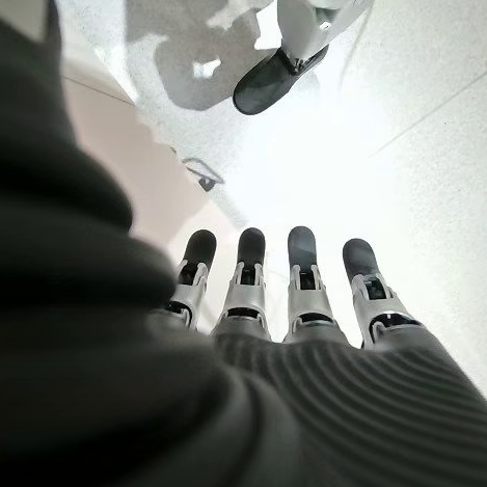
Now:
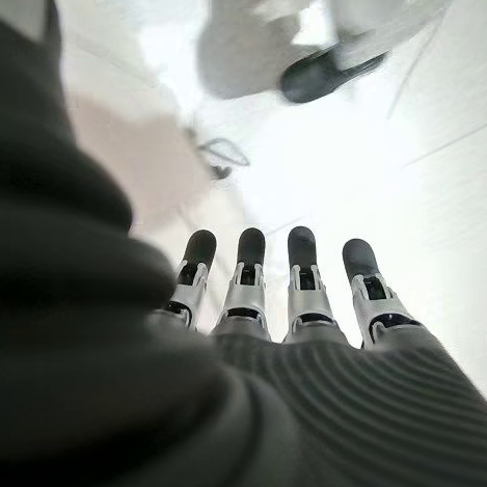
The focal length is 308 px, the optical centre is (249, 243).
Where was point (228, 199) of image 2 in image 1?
[218, 208]
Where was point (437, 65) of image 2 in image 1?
[398, 45]
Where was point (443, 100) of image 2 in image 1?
[409, 77]
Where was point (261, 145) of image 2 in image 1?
[240, 150]
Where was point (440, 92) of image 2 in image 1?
[405, 71]
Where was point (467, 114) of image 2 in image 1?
[435, 87]
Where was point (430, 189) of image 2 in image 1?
[412, 165]
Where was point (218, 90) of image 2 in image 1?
[190, 104]
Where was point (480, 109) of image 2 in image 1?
[446, 80]
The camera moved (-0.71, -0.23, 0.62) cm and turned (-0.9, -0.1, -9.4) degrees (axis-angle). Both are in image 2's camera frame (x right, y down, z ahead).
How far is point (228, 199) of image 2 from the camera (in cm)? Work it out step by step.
Match in image 1: (218, 208)
Lens distortion: small
Without the rotation = (218, 208) rotated by (0.9, 0.1, 9.4) degrees = (225, 199)
Shift in x = 225 - 228 = -3 px, too small to triangulate
Depth ≈ 55.3 cm
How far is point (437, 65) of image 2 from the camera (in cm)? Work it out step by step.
Match in image 1: (398, 45)
Lens distortion: small
Without the rotation = (398, 45) rotated by (0.9, 0.1, 9.4) degrees = (431, 65)
Shift in x = 431 - 437 = -6 px, too small to triangulate
Depth ≈ 49.3 cm
